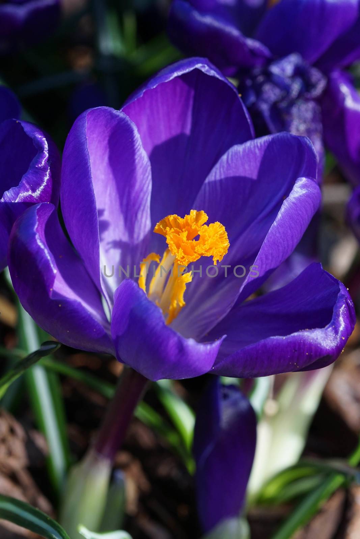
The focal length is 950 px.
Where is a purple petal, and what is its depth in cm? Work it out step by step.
Position in the image: (252, 220)
Opposite edges: (194, 337), (294, 136)
Size in pixels = sqrt((294 - 194)**2 + (337 - 136)**2) = 225 px
Physical size ~ 4.0 cm
Depth = focal length * physical size / size in pixels = 950 * 4.0 / 225 = 16.9 cm
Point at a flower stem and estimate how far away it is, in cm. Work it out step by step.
Position in the image: (119, 413)
Opposite edges: (102, 456), (136, 372)
Size in pixels = sqrt((136 - 102)**2 + (456 - 372)**2) = 91 px
Physical size ~ 1.6 cm
Depth = focal length * physical size / size in pixels = 950 * 1.6 / 91 = 16.7 cm
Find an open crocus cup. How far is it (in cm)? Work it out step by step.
Position in the image: (182, 239)
Opposite edges: (65, 150), (335, 357)
Size in pixels = sqrt((335 - 65)**2 + (357 - 150)**2) = 340 px
Physical size ~ 5.8 cm
Depth = focal length * physical size / size in pixels = 950 * 5.8 / 340 = 16.2 cm
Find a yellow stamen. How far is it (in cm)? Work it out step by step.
Position in the image: (181, 258)
Opposite edges: (156, 303), (205, 214)
Size in pixels = sqrt((205 - 156)**2 + (303 - 214)**2) = 102 px
Physical size ~ 1.8 cm
Depth = focal length * physical size / size in pixels = 950 * 1.8 / 102 = 16.8 cm
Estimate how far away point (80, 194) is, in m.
0.150
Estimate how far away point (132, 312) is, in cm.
14.2
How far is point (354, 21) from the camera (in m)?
0.198
